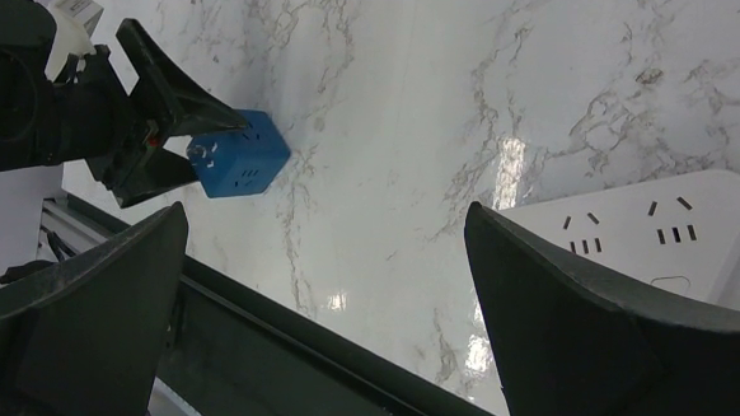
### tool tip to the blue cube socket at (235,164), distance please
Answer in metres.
0.276

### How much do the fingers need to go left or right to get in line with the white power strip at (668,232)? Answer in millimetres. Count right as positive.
167

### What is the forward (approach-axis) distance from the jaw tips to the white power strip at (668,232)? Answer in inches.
1.7

